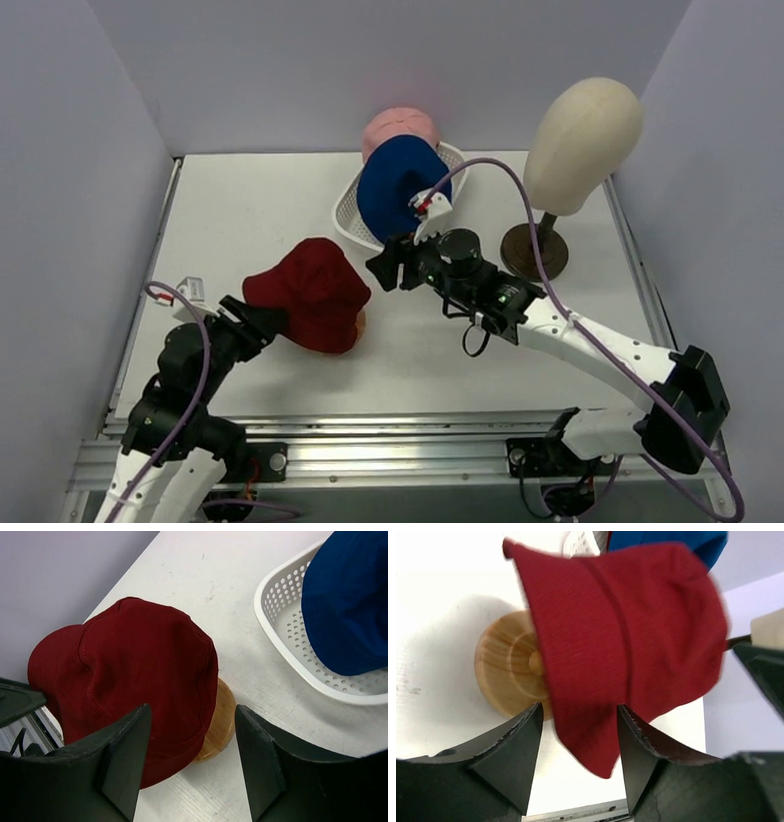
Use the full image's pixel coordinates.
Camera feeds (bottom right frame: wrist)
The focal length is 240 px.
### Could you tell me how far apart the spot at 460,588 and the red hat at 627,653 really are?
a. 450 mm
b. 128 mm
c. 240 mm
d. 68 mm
c

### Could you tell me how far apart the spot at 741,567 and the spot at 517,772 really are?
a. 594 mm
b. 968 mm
b

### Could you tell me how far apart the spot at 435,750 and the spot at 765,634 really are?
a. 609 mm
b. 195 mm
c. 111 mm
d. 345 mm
a

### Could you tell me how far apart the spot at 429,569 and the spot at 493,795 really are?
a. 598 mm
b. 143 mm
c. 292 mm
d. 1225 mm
c

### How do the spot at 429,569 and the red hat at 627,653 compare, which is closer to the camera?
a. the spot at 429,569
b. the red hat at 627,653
b

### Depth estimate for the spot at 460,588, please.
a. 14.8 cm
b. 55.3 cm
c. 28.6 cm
c

